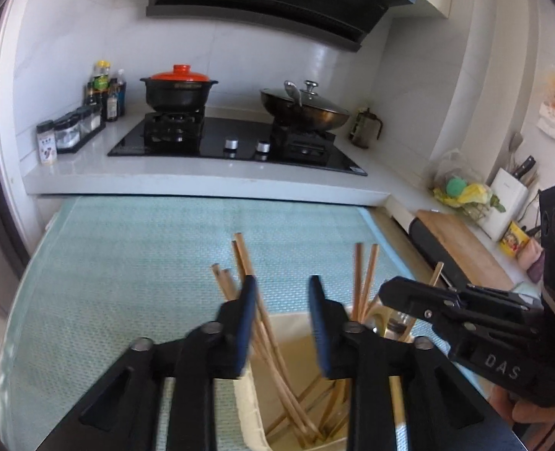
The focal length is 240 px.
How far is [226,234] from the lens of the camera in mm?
436

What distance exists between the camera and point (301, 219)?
52.3 centimetres

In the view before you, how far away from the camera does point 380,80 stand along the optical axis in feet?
2.951

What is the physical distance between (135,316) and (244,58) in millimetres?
963

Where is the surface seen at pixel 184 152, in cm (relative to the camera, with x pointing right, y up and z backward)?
(-23.2, 18.1, -54.1)

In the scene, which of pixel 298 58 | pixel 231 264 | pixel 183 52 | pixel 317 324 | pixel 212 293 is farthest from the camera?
pixel 298 58

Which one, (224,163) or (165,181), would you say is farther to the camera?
(224,163)

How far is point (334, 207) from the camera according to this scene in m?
0.595

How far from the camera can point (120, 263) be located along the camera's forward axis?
1.043 ft

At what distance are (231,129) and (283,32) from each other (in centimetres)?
50.3

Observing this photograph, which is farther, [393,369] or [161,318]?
[161,318]

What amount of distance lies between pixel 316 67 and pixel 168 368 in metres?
1.119

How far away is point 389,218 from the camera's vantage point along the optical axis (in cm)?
64.4

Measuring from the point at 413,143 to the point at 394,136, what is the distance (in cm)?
11.8

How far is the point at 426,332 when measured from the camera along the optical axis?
0.336m

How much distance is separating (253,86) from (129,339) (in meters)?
0.982

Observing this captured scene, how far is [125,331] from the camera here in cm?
23.9

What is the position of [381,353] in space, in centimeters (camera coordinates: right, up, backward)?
(3.5, -4.4, -6.6)

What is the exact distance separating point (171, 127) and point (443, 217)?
83.3 cm

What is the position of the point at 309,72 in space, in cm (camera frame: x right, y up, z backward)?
(13.9, 67.4, -88.0)

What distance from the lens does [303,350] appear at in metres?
0.206

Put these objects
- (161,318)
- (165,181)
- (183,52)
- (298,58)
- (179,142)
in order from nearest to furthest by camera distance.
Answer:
1. (161,318)
2. (165,181)
3. (179,142)
4. (183,52)
5. (298,58)

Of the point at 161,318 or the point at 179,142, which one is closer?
the point at 161,318
